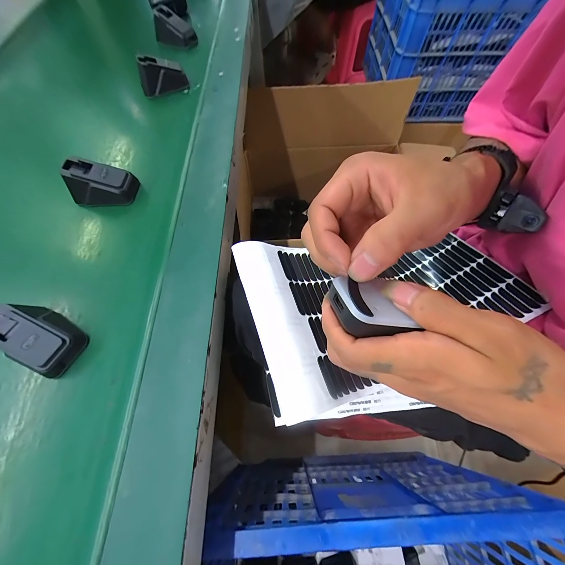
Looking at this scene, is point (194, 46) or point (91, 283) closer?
point (194, 46)

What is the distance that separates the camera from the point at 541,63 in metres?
0.216

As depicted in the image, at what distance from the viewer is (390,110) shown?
73.8 centimetres

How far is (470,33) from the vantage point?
0.647m

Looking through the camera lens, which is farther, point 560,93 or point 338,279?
point 560,93

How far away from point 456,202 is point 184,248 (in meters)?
0.235

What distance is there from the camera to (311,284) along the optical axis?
28.2 centimetres

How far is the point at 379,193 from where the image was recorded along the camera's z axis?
0.162 meters

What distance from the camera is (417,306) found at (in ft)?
0.487

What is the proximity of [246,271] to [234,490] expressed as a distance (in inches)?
15.14

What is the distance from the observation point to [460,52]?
683mm

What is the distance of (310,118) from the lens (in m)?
0.728

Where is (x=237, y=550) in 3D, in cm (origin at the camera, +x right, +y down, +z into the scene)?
(-4.1, 24.3, 23.2)

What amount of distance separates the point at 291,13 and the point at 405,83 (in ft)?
1.190

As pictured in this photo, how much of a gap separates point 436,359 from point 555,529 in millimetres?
268

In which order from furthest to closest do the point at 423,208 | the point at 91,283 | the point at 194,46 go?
the point at 91,283
the point at 194,46
the point at 423,208

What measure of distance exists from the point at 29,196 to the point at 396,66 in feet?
4.267

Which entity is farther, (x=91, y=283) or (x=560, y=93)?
(x=91, y=283)

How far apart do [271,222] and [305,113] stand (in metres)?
0.363

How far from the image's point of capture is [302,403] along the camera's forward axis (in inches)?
7.71

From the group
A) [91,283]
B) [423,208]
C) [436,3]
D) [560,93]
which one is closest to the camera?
[423,208]

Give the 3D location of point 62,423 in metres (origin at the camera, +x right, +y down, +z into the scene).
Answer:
(-0.186, 0.119, 0.216)

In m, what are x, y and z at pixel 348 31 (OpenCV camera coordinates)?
(0.303, -1.142, 1.164)
